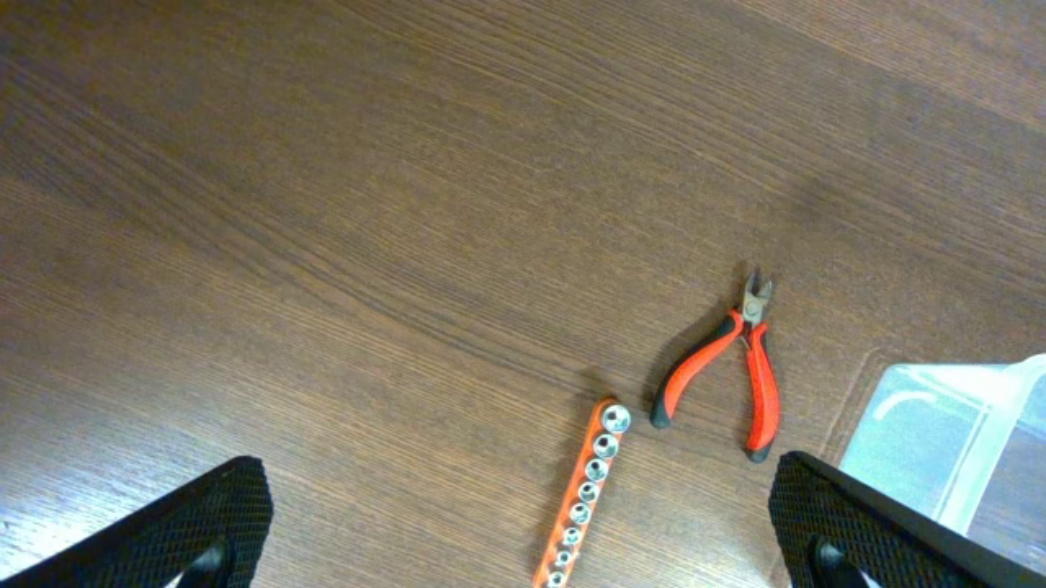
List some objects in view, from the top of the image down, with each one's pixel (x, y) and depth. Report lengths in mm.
1. red wire cutter: [746, 320], 317 mm
2. orange socket holder strip: [577, 479], 310 mm

